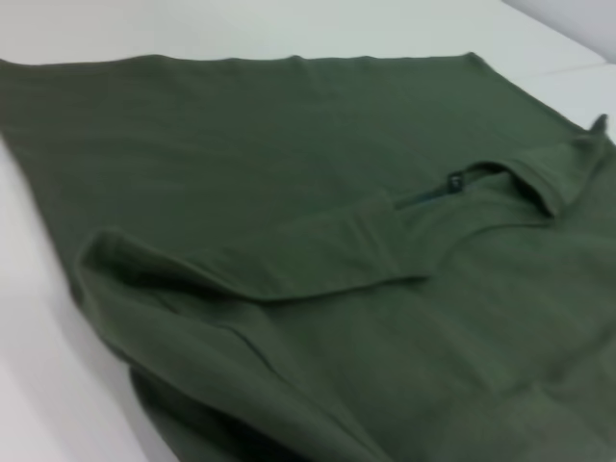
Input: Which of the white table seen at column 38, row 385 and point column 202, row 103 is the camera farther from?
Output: point column 202, row 103
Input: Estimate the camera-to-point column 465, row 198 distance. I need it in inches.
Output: 17.0
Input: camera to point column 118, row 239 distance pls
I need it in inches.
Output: 11.5
